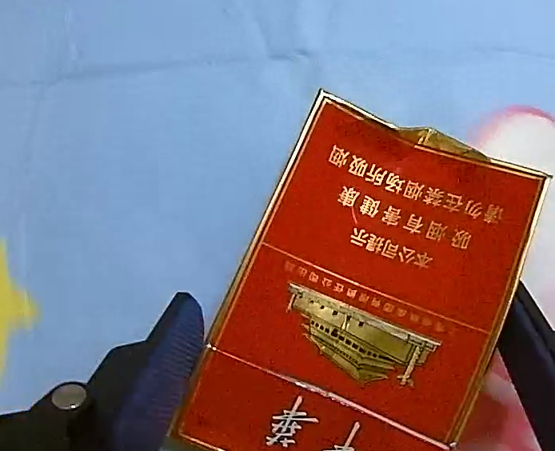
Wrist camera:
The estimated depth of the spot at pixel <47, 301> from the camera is 5.8 inches.
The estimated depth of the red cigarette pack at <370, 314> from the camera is 4.2 inches.
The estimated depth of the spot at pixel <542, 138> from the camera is 5.3 inches.
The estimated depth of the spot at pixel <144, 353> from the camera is 3.6 inches.
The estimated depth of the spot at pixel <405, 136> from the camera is 4.5 inches.
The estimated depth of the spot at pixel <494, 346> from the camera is 3.8 inches.
